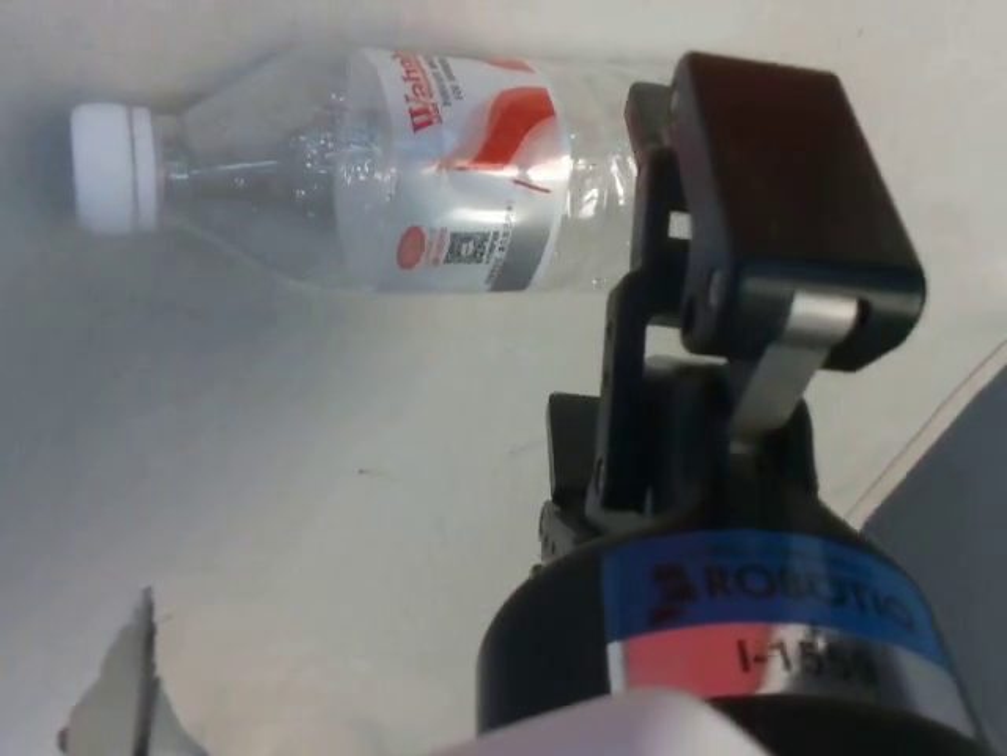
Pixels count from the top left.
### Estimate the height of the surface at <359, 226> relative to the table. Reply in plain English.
Its height is 5.9 centimeters.

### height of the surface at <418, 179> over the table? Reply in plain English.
Its height is 6.0 centimeters.

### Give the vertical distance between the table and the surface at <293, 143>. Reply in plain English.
Its height is 4.8 centimeters.

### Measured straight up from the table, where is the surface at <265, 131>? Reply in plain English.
Its height is 4.1 centimeters.

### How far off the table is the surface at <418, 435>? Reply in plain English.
It's 0.0 centimeters up.

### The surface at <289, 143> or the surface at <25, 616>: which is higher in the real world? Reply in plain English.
The surface at <289, 143> is higher.

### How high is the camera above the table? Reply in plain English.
It's 25.8 centimeters up.

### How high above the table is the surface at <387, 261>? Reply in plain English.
Its height is 6.1 centimeters.

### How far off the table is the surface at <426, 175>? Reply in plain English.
It's 5.9 centimeters up.

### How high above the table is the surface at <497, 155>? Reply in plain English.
Its height is 5.7 centimeters.

